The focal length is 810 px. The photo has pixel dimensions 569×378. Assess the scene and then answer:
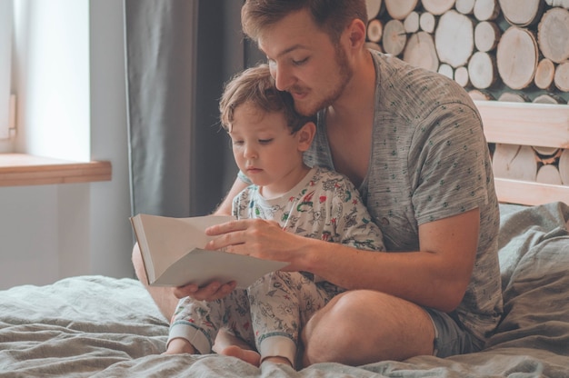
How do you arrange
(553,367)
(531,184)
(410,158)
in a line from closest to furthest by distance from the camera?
1. (553,367)
2. (410,158)
3. (531,184)

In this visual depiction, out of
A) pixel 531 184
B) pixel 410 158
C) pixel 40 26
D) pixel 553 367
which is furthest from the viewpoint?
pixel 40 26

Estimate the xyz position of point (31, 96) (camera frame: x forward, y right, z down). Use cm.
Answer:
(304, -95, -35)

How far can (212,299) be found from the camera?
164 cm

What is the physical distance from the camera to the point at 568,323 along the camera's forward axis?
1694 millimetres

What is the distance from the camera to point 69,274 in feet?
9.77

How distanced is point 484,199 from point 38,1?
1.99 meters

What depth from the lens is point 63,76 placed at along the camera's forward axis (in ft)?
9.52

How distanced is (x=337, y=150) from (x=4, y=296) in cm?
89

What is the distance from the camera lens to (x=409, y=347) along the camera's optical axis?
156 centimetres

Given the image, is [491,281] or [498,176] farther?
[498,176]

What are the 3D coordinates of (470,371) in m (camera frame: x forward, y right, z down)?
(1.48, 0.34, 0.33)

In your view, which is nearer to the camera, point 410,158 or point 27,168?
point 410,158

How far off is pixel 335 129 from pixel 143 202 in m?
1.09

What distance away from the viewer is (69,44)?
9.41ft

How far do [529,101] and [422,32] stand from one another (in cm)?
48

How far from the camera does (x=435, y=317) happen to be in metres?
1.67

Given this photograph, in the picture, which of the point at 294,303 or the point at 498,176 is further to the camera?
the point at 498,176

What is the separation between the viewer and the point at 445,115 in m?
1.67

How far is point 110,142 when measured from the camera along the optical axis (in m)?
2.89

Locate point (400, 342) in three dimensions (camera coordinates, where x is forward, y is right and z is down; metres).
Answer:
(1.54, 0.22, 0.29)

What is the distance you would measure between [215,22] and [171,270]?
1.62 metres

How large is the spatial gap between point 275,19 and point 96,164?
132cm
